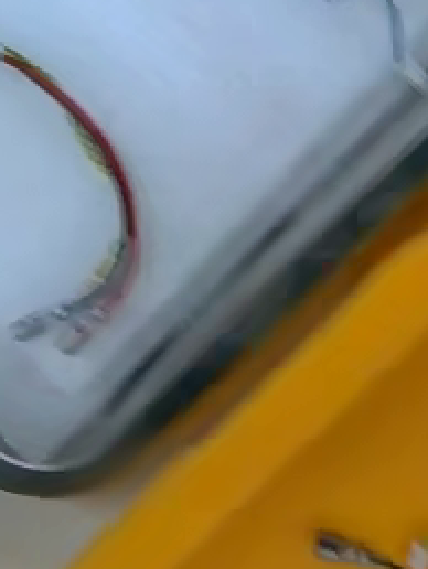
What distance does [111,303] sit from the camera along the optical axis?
0.256m

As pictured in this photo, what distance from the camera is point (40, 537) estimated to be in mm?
290

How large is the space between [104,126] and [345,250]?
0.251 feet

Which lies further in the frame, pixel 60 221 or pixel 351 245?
pixel 60 221

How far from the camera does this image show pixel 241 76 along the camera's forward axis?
23.5 cm

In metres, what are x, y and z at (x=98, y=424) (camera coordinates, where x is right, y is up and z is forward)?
(-0.032, -0.039, 0.253)

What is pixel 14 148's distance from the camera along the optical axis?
0.251 metres

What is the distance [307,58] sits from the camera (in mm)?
230

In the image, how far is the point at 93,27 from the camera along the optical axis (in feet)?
0.781

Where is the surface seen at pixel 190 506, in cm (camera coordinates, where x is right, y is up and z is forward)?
(-0.5, -5.0, 20.1)

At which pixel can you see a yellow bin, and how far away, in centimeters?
[418, 404], 25.2 centimeters

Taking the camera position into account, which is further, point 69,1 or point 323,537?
point 323,537

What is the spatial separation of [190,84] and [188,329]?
68mm

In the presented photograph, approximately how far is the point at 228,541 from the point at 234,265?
0.289 feet

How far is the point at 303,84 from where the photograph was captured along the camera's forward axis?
0.762 feet

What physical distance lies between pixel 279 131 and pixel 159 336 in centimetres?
6.8

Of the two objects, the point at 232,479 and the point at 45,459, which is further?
the point at 45,459

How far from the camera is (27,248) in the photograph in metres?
0.257
